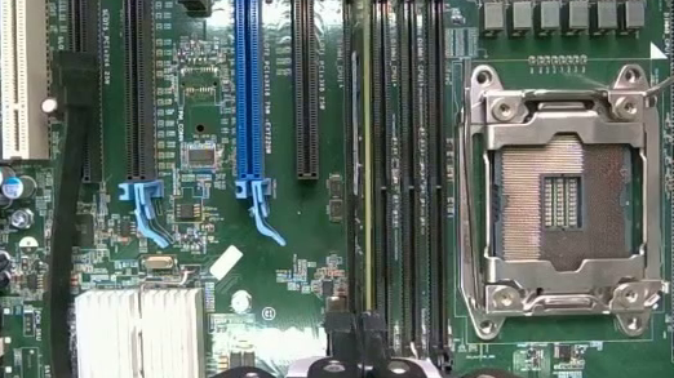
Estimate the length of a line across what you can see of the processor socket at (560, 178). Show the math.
Real size ≈ 8.4 cm
Edge pixels: (560, 91), (562, 314)
Size in the image = √((562 - 560)² + (314 - 91)²) = 223 px
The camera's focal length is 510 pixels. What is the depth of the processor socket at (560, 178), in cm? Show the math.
Distance = focal length × real size / size in the image = 510 × 8.4 / 223 = 19.2 cm
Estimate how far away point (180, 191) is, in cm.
19.3
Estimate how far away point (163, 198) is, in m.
0.193
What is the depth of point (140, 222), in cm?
17.9
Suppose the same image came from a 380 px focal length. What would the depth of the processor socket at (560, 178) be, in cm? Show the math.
Distance = focal length × real size / size in the image = 380 × 8.4 / 223 = 14.3 cm
